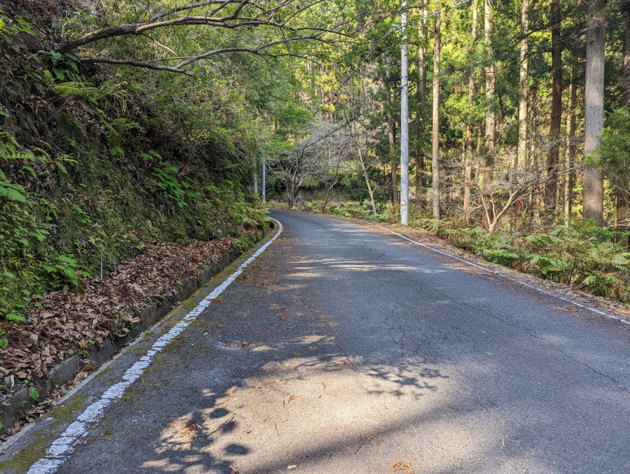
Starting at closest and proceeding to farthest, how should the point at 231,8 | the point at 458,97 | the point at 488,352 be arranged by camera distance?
the point at 488,352, the point at 231,8, the point at 458,97

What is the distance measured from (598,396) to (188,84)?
895 centimetres

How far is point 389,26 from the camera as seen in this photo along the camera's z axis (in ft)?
21.9

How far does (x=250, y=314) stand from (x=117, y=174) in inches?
145

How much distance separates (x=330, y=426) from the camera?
2.76 m

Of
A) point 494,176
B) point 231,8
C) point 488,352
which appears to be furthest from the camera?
point 494,176

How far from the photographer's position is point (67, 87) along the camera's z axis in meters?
5.20

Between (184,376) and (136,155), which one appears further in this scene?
(136,155)

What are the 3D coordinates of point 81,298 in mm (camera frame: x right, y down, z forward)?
(-2647, 700, 4324)

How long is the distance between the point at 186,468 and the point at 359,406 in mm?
1341

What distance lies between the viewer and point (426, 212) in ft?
76.8

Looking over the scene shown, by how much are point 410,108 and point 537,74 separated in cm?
775

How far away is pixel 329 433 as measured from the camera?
8.79ft

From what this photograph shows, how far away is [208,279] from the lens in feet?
23.9

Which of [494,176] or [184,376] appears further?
[494,176]

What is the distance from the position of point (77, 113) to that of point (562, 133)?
1811 centimetres

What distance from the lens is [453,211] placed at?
79.5 ft

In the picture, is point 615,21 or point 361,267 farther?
point 615,21

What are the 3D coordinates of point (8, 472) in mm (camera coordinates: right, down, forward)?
(-1805, 1390, 2250)

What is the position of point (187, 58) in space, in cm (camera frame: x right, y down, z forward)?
(-204, -287, 612)

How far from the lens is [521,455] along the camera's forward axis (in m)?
2.47

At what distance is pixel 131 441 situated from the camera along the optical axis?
101 inches

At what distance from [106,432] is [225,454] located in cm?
91
